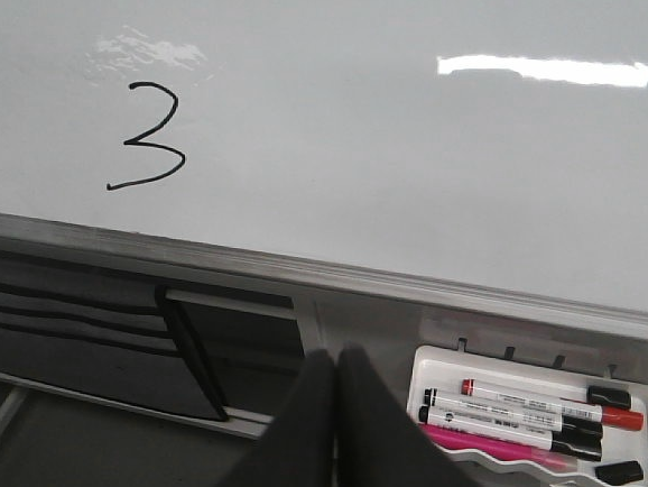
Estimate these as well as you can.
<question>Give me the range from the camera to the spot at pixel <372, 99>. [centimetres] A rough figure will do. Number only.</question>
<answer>35</answer>
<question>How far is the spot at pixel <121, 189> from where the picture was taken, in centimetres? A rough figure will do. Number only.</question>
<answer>42</answer>
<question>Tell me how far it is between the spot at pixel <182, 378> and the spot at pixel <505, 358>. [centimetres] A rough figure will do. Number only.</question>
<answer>37</answer>
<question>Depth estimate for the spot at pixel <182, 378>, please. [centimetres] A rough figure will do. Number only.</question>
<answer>65</answer>
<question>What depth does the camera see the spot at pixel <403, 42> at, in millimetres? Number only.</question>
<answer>333</answer>
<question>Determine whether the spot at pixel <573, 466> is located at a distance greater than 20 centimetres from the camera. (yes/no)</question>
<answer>Yes.</answer>
